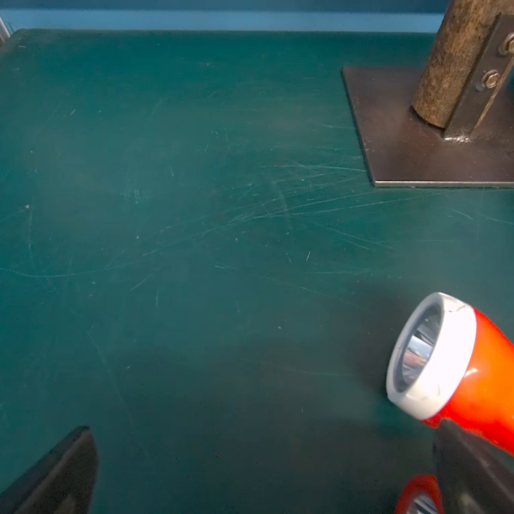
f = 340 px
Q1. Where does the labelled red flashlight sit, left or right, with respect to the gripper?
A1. Relative to the end effector, the labelled red flashlight falls on the right.

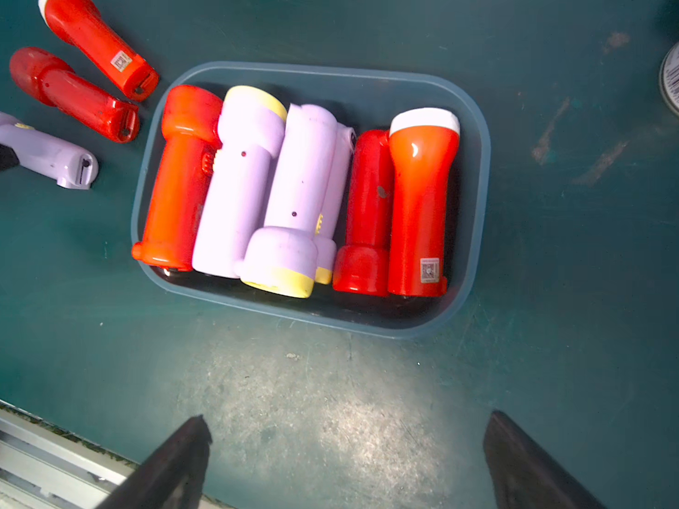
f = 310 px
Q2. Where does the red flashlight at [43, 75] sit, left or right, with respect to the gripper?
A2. Relative to the end effector, the red flashlight at [43, 75] falls on the left.

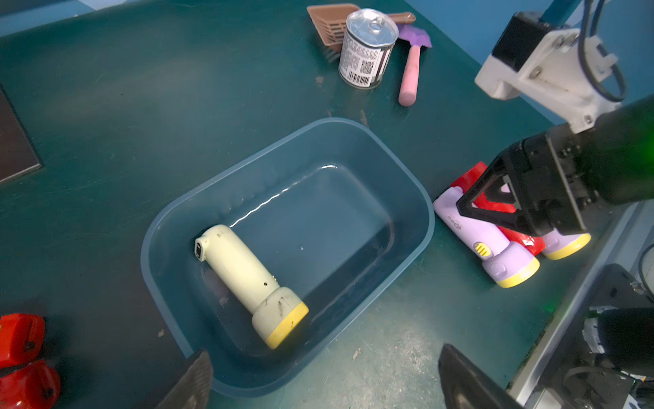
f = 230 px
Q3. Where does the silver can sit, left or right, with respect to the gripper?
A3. Relative to the end effector, the silver can falls on the right.

